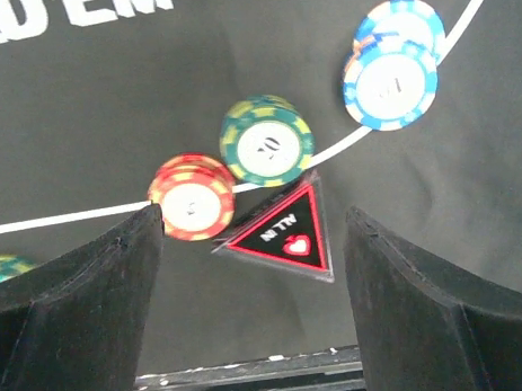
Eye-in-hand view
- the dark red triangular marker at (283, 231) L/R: right
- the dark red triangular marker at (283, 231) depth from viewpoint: 23.3 centimeters
